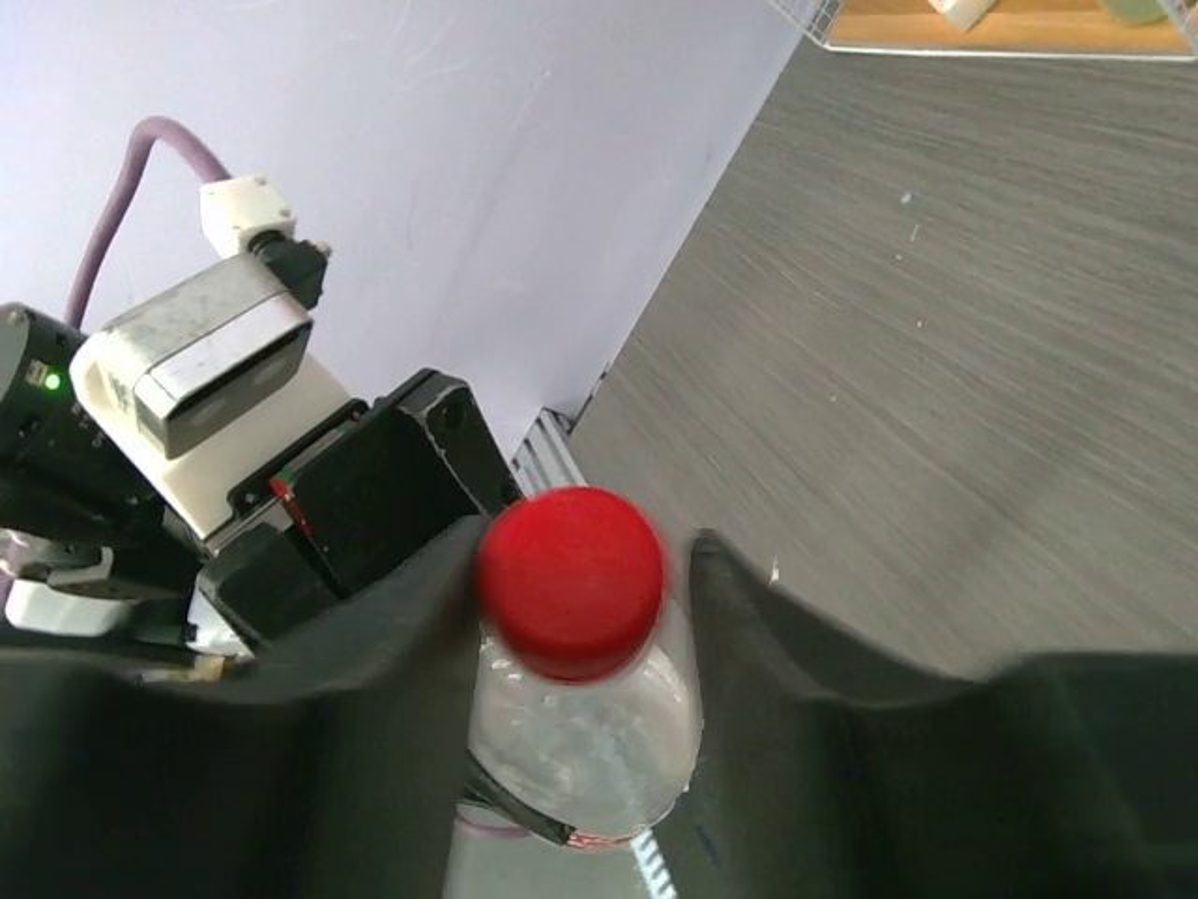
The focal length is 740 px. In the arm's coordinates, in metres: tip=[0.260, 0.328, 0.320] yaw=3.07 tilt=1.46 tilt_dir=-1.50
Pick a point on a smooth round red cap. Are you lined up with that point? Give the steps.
Smooth round red cap: at (571, 560)
Where the gripper would land if it went straight down: (1163, 706)
Gap right in the picture ~ 0.015 m, ignoring height (the point only appears left of the landing spot because of the viewpoint)
Gap up in the picture ~ -0.013 m, ignoring height (the point only appears above the landing spot because of the viewpoint)
Picture right, in the arm's axes = (cos(yaw), sin(yaw)) = (cos(3.07), sin(3.07)) = (-0.997, 0.072)
Picture up, in the arm's axes = (-sin(yaw), cos(yaw)) = (-0.072, -0.997)
Move = gap right * picture right + gap up * picture up = 0.015 * (-0.997, 0.072) + (-0.013) * (-0.072, -0.997) = (-0.014, 0.014) m
Goal = tip + move = (0.260, 0.328) + (-0.014, 0.014) = (0.246, 0.342) m
Distance to move = sqrt((-0.014)**2 + 0.014**2) = 0.01980 m
Lined up (within 0.02 m)? 0.01980 < 0.02, so yes
